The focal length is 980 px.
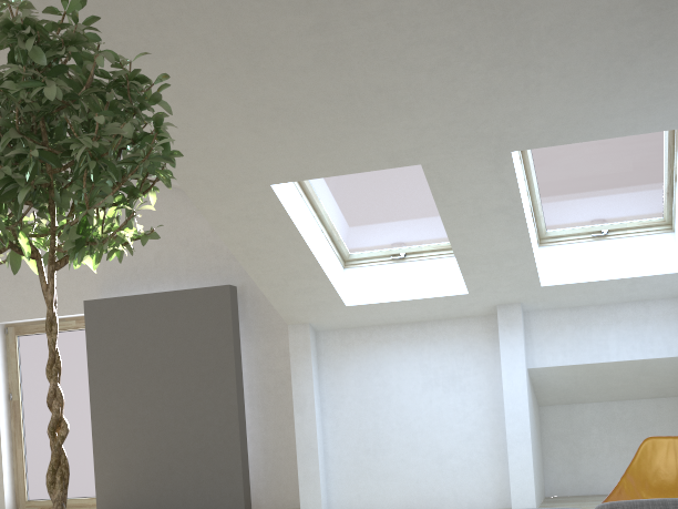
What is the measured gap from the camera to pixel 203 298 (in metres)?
9.74

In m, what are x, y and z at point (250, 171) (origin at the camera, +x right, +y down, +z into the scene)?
(-0.59, -0.54, 6.70)

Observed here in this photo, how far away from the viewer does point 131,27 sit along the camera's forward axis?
18.3 feet

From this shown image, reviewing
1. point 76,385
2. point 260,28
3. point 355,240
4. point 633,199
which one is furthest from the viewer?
point 76,385

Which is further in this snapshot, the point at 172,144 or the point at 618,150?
the point at 618,150

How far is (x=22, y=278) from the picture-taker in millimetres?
10711

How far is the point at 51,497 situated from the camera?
2534 millimetres

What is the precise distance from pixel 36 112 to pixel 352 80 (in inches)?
138

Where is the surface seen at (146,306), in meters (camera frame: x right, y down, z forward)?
(-1.92, 0.53, 9.90)

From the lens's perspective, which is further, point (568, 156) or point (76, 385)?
point (76, 385)

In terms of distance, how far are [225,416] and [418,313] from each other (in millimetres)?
2355

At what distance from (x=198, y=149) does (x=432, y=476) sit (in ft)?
11.8

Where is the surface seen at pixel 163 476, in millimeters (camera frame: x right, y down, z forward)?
(-1750, 2195, 9615)

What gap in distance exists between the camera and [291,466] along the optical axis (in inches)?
377

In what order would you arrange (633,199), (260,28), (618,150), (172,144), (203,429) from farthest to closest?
1. (203,429)
2. (633,199)
3. (618,150)
4. (172,144)
5. (260,28)

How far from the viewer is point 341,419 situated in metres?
8.64

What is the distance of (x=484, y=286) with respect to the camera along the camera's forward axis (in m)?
7.96

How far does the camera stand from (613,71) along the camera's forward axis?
18.7ft

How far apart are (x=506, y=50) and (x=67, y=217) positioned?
3637 mm

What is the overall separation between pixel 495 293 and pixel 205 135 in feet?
9.52

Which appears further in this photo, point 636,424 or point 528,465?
point 636,424

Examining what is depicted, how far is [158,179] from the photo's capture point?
2825mm

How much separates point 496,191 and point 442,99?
1044 millimetres
